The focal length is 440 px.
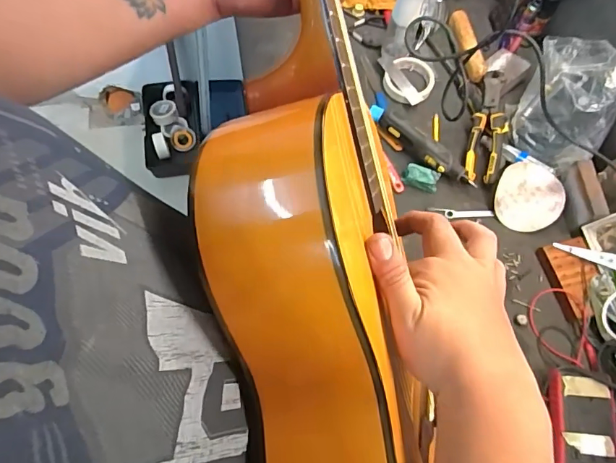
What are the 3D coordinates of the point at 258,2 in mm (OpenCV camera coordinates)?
(-39, -182, 350)

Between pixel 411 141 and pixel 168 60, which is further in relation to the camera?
pixel 168 60

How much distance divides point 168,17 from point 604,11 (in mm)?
741

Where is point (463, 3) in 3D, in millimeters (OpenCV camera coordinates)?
(337, -494, 953)

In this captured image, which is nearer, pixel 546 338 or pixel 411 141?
pixel 546 338

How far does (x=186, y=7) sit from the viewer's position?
1.122 feet

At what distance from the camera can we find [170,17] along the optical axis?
346 mm

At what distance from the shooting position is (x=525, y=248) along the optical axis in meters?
0.729

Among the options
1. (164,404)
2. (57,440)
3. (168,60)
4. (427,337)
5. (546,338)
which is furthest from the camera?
(168,60)

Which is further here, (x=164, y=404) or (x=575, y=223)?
(x=575, y=223)

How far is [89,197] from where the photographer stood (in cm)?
24.9

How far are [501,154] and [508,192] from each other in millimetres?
76

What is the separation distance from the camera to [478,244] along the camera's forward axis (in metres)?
0.361

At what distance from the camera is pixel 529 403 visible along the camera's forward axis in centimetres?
27.8

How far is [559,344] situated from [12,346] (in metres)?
0.726

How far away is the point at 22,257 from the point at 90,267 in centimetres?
3.7

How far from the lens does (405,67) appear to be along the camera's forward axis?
861 mm

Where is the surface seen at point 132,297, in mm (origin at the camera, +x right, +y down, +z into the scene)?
(-99, 37, 248)

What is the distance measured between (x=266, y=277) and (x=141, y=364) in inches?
3.66

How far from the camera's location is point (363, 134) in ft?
1.122

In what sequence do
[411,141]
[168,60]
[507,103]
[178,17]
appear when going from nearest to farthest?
[178,17] < [411,141] < [507,103] < [168,60]

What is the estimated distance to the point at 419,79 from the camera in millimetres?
855

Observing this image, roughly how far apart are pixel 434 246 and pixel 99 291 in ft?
0.818
